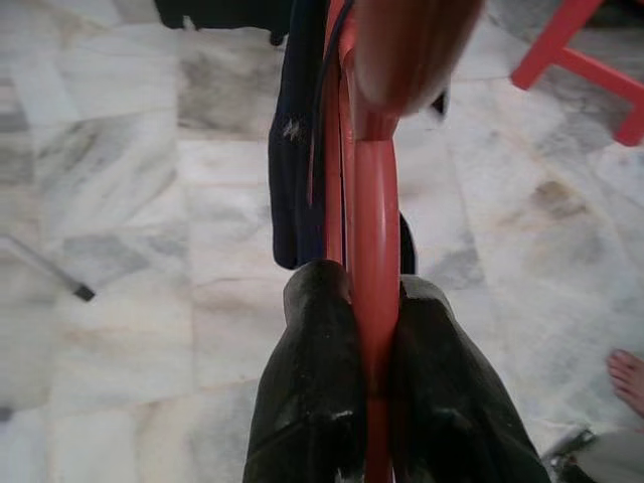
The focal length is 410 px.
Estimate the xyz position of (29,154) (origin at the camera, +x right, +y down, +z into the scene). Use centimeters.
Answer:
(-68.1, -19.6, 93.1)

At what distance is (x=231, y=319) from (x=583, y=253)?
2.430 feet

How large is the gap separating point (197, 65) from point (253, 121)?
0.23m

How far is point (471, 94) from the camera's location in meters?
1.02

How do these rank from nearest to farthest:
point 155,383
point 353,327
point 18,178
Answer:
point 353,327
point 155,383
point 18,178

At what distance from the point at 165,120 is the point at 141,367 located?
0.56 meters

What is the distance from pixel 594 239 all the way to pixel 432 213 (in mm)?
348

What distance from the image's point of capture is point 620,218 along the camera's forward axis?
0.90 m

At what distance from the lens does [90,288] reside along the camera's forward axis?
32.19 inches

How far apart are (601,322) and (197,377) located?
791 millimetres

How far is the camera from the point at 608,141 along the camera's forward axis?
97.3 cm

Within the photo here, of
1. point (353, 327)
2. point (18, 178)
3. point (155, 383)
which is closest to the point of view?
point (353, 327)

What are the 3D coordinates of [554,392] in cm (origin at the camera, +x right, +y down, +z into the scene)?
(42.4, 28.5, 76.5)

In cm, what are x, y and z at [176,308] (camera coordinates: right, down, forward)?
(-29.6, 13.4, 80.3)

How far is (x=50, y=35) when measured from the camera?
1075 millimetres

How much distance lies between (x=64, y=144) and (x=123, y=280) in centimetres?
37.8

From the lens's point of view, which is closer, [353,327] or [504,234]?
[353,327]

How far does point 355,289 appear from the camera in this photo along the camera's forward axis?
0.237 feet

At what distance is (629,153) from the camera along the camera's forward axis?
96.2 centimetres

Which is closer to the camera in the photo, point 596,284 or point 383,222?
point 383,222

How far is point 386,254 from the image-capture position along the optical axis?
7.0 cm

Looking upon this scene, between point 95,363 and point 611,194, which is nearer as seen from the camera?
point 95,363

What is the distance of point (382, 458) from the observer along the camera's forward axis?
0.07m
